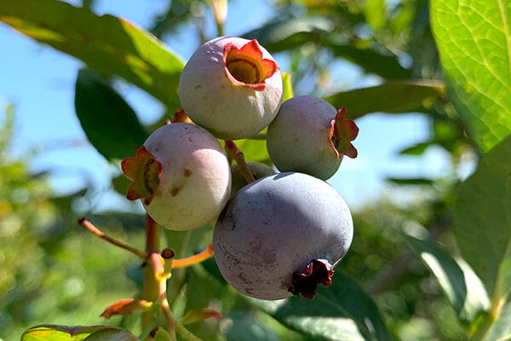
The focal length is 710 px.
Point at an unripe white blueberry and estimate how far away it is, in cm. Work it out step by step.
Position in the image: (180, 176)
Edges: (155, 130), (206, 223)
Size in the image = sqrt((206 - 155)**2 + (223 - 130)**2) = 106 px
True size ~ 1.2 cm
Distance = focal length * true size / size in the image = 710 * 1.2 / 106 = 8.0 cm
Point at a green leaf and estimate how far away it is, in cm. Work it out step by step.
Position in the image: (388, 98)
Edges: (325, 100), (444, 92)
Size in the image = sqrt((444 - 325)**2 + (100 - 92)**2) = 119 px
True size ~ 2.0 cm
Distance = focal length * true size / size in the image = 710 * 2.0 / 119 = 11.9 cm
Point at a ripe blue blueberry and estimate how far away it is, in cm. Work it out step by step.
Position in the image: (283, 235)
Edges: (220, 268), (346, 205)
Size in the image = sqrt((346 - 220)**2 + (268 - 205)**2) = 141 px
True size ~ 1.5 cm
Distance = focal length * true size / size in the image = 710 * 1.5 / 141 = 7.6 cm
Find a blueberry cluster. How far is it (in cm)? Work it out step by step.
Position in the image: (265, 208)
Edges: (193, 54), (311, 297)
Size in the image = sqrt((311 - 193)**2 + (297 - 54)**2) = 270 px
True size ~ 3.0 cm
Distance = focal length * true size / size in the image = 710 * 3.0 / 270 = 7.9 cm
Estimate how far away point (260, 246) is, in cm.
7.6
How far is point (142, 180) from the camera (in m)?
0.080
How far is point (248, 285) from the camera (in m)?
0.078
